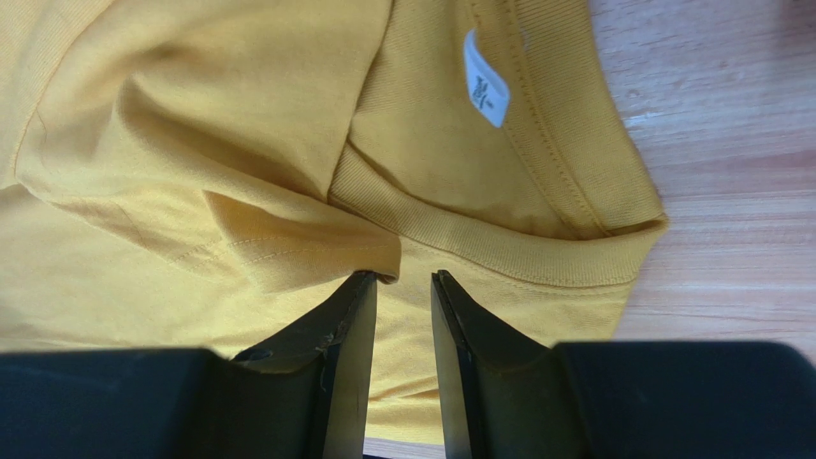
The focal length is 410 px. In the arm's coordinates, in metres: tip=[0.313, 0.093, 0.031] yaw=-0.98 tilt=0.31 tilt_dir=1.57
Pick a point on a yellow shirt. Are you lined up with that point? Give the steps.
Yellow shirt: at (253, 150)
Where the gripper would land: (410, 250)
Gap right in the picture ≈ -0.051 m
Gap up in the picture ≈ 0.041 m
Picture right, in the arm's axes = (cos(yaw), sin(yaw)) = (cos(-0.98), sin(-0.98)) = (0.557, -0.830)
Picture up, in the arm's axes = (-sin(yaw), cos(yaw)) = (0.830, 0.557)
Move = gap right × picture right + gap up × picture up = -0.051 × (0.557, -0.830) + 0.041 × (0.830, 0.557) = (0.006, 0.065) m
Goal = tip + move = (0.313, 0.093) + (0.006, 0.065) = (0.319, 0.158) m
Distance to move = √(0.006² + 0.065²) = 0.065 m
Lined up (within 0.02 m)? 0.065 ≥ 0.02, so no
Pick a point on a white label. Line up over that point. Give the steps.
White label: at (488, 91)
Where the gripper would land: (410, 250)
Gap right in the picture ≈ 0.023 m
Gap up in the picture ≈ 0.072 m
Picture right, in the arm's axes = (cos(yaw), sin(yaw)) = (cos(-0.98), sin(-0.98)) = (0.557, -0.830)
Picture up, in the arm's axes = (-sin(yaw), cos(yaw)) = (0.830, 0.557)
Move = gap right × picture right + gap up × picture up = 0.023 × (0.557, -0.830) + 0.072 × (0.830, 0.557) = (0.073, 0.021) m
Goal = tip + move = (0.313, 0.093) + (0.073, 0.021) = (0.386, 0.114) m
Distance to move = √(0.073² + 0.021²) = 0.076 m
Already lined up (within 0.02 m)? 0.076 ≥ 0.02, so no
